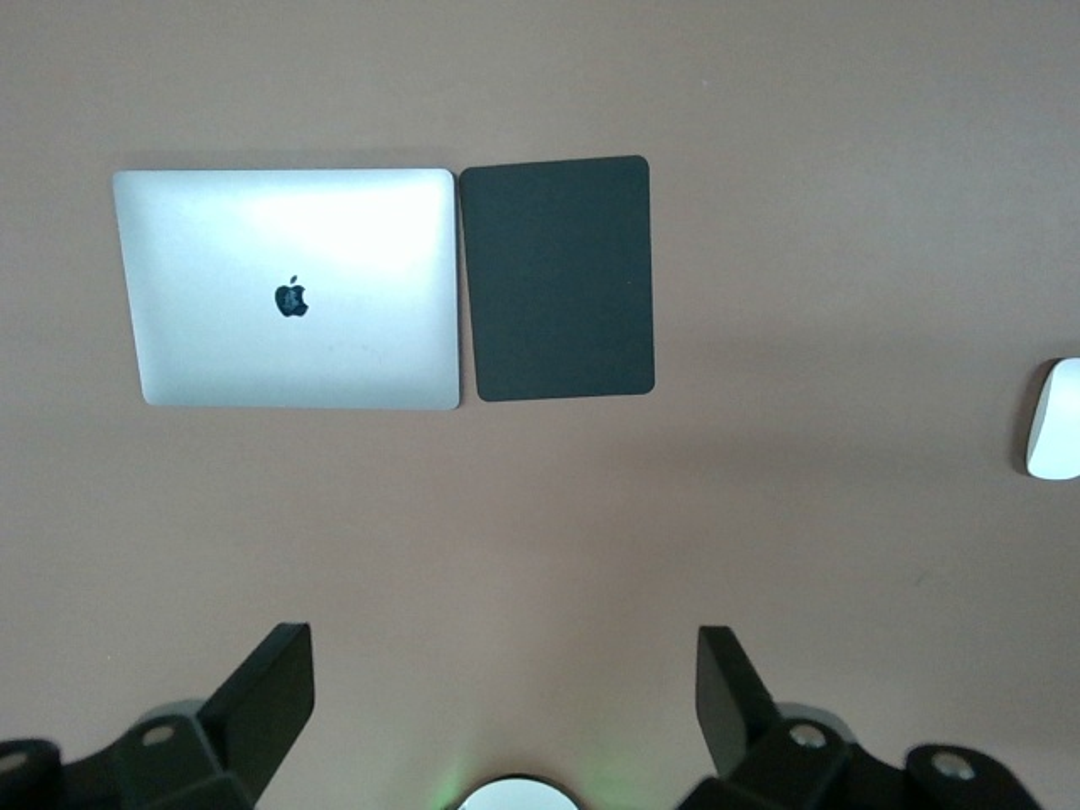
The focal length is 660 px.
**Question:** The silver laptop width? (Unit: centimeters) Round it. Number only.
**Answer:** 21

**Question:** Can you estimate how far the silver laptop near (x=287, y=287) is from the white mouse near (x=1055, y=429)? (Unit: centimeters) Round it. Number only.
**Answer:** 70

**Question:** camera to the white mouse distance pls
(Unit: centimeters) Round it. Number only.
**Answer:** 58

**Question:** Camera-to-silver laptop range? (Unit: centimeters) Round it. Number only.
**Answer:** 59

